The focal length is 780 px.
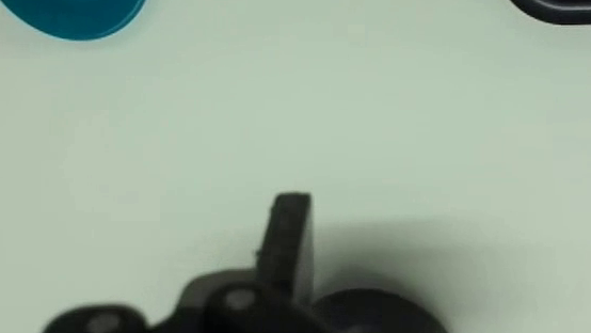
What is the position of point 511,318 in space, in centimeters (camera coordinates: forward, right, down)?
(48.4, 13.5, 9.5)

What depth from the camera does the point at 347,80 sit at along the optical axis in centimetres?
42.9

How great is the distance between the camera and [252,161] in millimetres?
467

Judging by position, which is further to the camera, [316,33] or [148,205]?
[148,205]

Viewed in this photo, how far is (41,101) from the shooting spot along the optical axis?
47.7cm

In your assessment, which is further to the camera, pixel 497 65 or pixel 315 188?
pixel 315 188

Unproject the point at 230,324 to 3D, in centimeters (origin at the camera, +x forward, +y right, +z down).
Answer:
(11.2, -0.9, 2.2)

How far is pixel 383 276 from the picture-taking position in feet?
1.602

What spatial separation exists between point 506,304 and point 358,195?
0.381 feet

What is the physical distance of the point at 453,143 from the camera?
0.434 meters

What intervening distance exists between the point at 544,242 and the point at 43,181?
0.309 m

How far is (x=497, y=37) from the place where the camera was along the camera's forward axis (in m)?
0.400

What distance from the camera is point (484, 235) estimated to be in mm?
459

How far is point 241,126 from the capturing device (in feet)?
1.499

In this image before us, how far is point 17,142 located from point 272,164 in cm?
15.9

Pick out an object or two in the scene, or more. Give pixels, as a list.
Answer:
- black pot (396, 328)

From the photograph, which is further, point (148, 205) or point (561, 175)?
point (148, 205)

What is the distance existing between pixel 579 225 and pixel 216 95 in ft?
0.731
